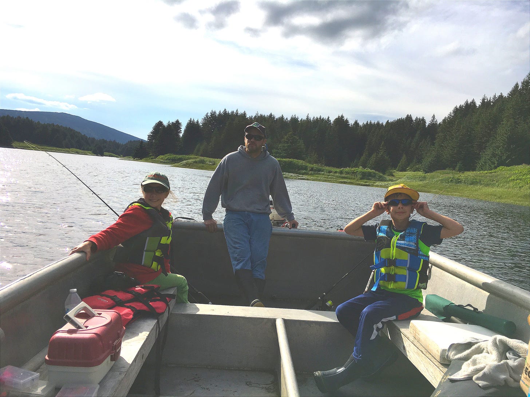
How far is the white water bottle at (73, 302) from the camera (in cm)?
237.1
